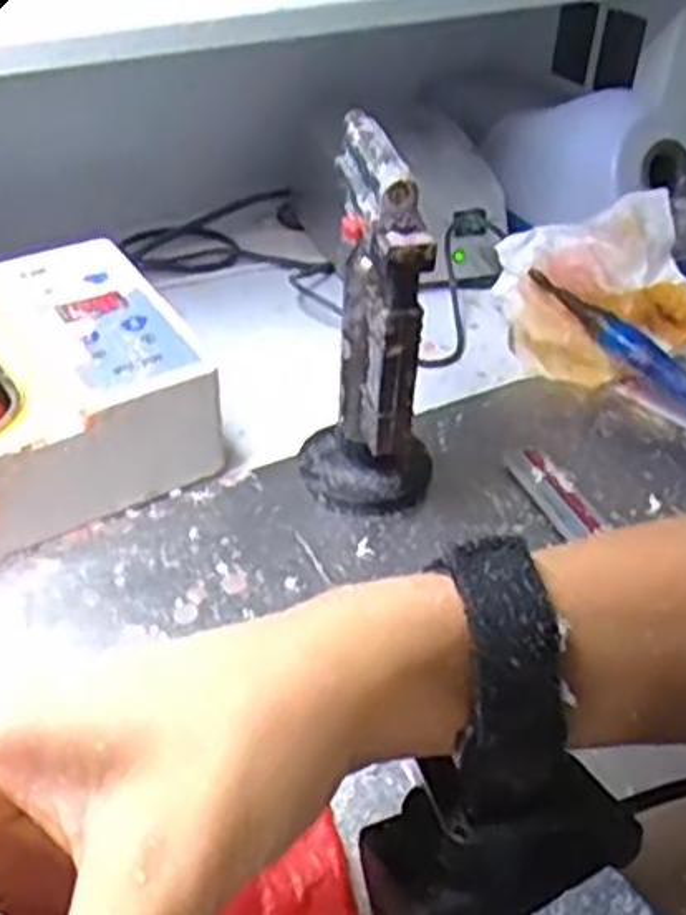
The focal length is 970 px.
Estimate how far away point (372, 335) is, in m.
0.369
